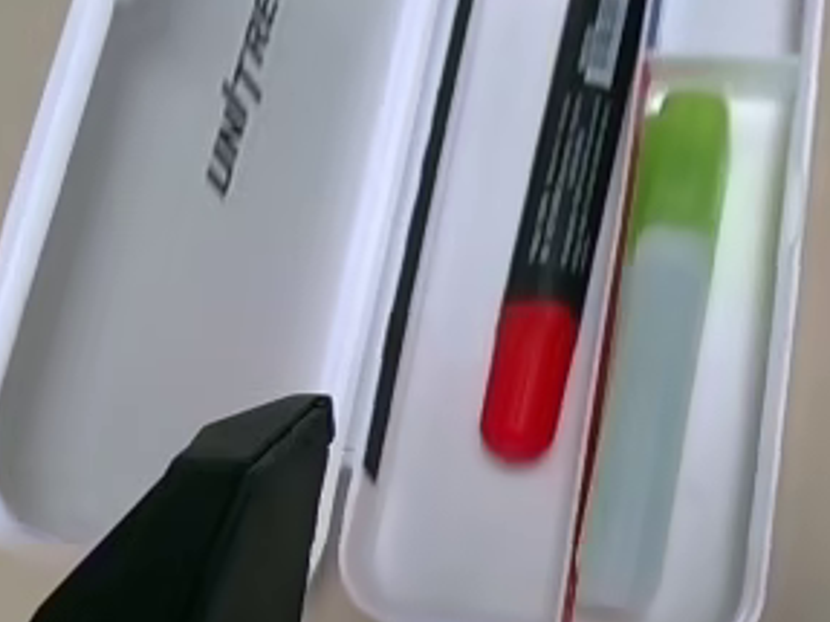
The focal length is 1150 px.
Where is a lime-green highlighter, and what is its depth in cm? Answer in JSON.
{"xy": [675, 215], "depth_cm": 23.7}
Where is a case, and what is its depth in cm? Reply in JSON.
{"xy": [270, 195], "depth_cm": 23.0}
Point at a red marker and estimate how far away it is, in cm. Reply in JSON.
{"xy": [597, 56], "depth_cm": 26.0}
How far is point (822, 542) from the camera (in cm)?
23.3
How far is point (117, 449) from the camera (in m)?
0.192
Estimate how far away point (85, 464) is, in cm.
18.6
